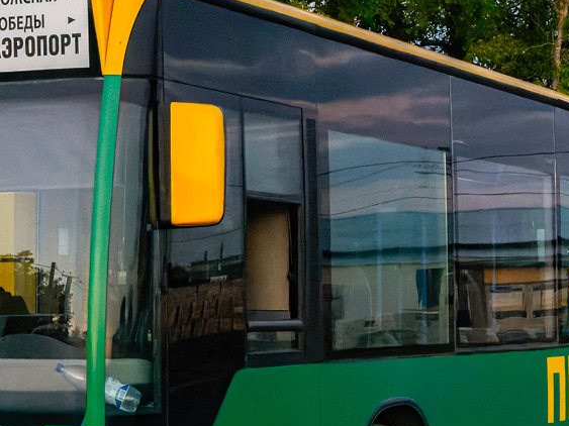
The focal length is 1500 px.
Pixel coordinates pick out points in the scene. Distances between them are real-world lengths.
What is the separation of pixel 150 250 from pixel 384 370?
2.30 metres

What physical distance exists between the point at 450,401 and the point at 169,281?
307cm

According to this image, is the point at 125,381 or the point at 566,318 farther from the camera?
the point at 566,318

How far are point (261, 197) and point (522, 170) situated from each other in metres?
3.52

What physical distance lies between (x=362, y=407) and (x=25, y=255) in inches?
90.2

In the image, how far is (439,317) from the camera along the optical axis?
27.4ft

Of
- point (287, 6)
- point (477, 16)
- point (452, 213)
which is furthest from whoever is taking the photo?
point (477, 16)

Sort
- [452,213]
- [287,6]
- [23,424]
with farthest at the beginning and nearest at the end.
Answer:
1. [452,213]
2. [287,6]
3. [23,424]

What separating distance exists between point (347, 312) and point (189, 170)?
200 cm

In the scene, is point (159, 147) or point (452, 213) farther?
point (452, 213)

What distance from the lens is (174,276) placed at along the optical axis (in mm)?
5811

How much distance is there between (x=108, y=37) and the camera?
5.69 metres

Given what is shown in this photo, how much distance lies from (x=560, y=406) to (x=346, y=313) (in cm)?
325

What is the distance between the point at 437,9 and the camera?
31455mm

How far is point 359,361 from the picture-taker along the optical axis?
736cm

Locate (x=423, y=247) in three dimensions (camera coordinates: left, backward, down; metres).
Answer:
(-0.76, -8.24, 0.19)

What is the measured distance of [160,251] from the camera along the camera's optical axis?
5.72 m

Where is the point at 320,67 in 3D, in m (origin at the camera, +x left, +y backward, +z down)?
(-0.17, -7.25, -0.70)

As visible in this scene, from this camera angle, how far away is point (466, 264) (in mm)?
8745

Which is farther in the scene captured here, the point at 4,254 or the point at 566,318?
the point at 566,318

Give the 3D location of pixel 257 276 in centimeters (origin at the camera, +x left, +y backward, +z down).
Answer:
(12, -654, 28)

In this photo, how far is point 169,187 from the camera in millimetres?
5644

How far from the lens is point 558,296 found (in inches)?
398
